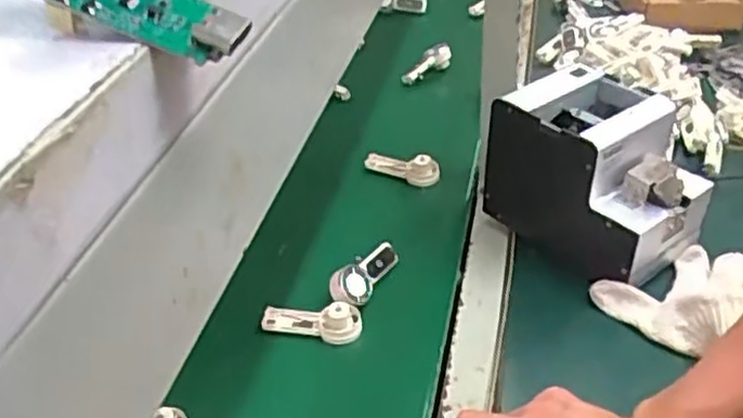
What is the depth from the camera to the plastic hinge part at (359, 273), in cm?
72.1
